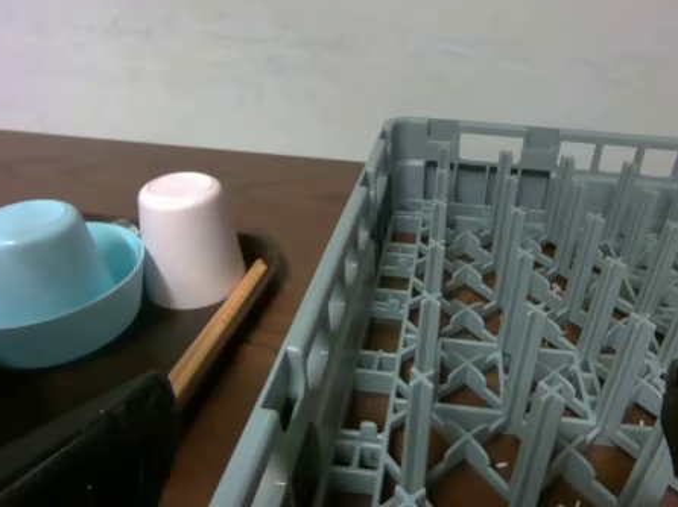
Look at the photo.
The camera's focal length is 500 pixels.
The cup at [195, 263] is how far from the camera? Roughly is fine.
About 14 in from the camera.
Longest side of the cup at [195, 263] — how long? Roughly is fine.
4 in or so.
